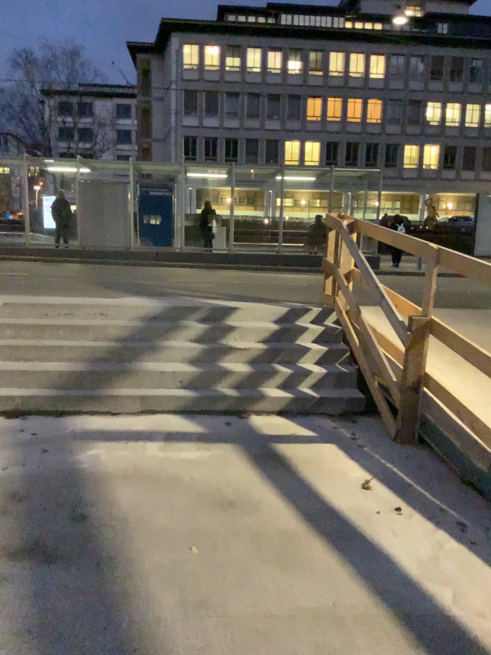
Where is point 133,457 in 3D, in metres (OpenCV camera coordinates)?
(-0.78, 0.96, 3.79)

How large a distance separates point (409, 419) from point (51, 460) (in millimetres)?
2636

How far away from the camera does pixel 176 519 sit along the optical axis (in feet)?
9.65

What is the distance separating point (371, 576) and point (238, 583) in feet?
2.02

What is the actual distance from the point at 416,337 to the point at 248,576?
226 cm

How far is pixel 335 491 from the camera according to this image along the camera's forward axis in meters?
3.38

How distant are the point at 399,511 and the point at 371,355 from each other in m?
1.95

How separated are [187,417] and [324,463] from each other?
1401mm

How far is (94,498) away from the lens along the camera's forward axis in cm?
314

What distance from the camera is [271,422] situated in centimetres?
468

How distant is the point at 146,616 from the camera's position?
2.14 m

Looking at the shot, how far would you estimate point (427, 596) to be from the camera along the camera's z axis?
7.68 ft

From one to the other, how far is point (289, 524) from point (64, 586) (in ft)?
3.90

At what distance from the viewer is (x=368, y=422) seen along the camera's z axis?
187 inches

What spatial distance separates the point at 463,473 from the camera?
358 cm

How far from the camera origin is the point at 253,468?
3695 mm

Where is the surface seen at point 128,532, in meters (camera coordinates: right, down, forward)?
(-0.60, 1.09, 2.79)

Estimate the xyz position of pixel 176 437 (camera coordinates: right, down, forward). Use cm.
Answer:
(-53, 92, 423)
